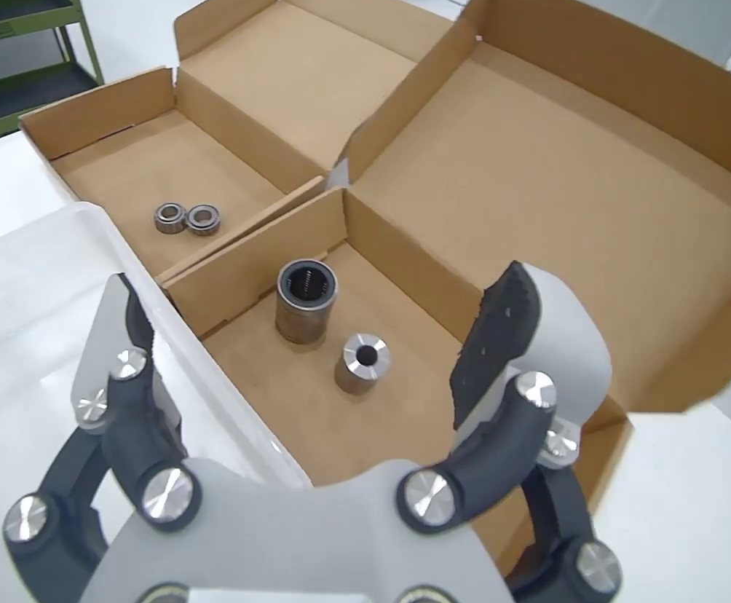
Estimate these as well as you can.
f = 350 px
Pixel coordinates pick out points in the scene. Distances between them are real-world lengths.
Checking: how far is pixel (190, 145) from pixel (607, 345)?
51.3 centimetres
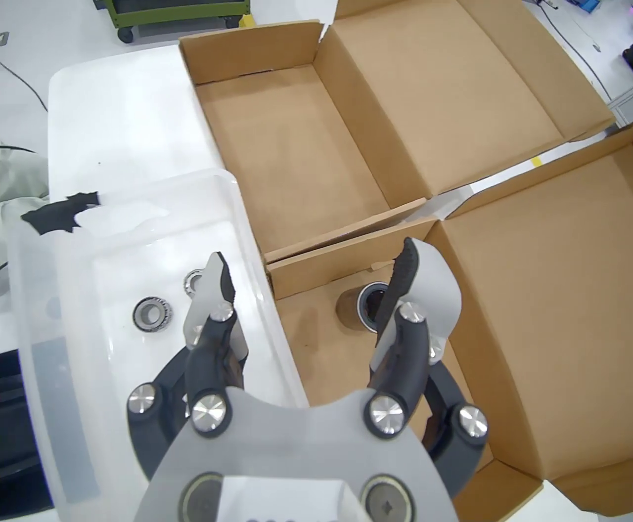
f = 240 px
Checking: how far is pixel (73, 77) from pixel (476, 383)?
70.5 centimetres
